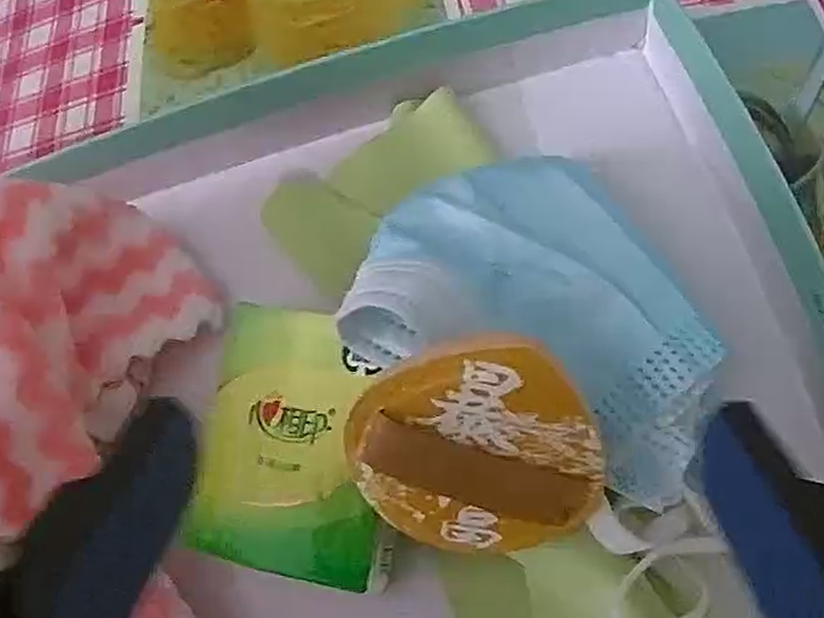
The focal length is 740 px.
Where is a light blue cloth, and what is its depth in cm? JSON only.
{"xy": [525, 248], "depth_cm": 16.0}
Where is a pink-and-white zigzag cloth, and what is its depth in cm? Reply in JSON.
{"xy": [36, 297], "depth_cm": 15.7}
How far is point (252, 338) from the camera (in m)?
0.172
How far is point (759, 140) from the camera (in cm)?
17.1
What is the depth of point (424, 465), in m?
0.137
